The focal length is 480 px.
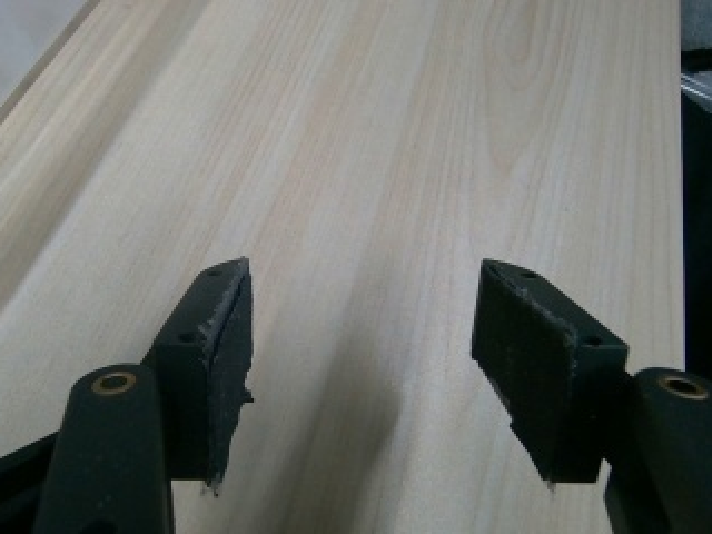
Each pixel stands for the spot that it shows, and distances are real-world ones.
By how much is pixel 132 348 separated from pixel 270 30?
11.6 centimetres

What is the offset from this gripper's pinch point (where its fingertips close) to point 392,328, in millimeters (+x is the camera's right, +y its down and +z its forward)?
(8, 11, 22)

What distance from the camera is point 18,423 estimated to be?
0.341 feet

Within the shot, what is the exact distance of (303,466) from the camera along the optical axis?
4.58 inches

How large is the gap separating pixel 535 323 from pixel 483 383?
68 mm

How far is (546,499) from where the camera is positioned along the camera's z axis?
128 mm

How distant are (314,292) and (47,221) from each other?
0.074 meters

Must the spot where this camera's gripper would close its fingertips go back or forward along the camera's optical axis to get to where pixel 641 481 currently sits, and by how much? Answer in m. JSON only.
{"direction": "back", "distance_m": 0.050}

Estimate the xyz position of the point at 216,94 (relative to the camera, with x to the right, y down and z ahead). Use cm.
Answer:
(-4.4, -5.5, 14.9)

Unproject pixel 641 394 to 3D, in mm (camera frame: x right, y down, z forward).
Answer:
(36, 16, 63)

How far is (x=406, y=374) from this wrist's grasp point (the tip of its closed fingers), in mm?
31

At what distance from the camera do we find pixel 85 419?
0.058m

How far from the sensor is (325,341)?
0.129 metres

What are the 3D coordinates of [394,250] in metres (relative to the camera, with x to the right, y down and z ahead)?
(0.011, -0.005, 0.145)

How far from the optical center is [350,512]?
115 millimetres

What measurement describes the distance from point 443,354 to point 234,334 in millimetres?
69

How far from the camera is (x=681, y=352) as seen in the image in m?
0.156

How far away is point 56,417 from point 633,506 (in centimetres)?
11.3

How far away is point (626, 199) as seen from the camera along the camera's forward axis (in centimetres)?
17.4

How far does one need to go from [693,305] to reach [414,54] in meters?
0.185

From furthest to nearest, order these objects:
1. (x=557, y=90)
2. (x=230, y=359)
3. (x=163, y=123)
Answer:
(x=557, y=90) > (x=163, y=123) > (x=230, y=359)

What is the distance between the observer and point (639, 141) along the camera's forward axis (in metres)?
0.187

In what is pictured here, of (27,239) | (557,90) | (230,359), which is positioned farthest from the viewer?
(557,90)

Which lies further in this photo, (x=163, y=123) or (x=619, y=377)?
(x=163, y=123)

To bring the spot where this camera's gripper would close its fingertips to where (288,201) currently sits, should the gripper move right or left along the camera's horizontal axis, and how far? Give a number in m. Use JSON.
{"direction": "left", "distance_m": 0.022}

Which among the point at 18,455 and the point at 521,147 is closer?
the point at 18,455

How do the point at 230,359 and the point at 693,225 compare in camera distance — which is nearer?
the point at 230,359
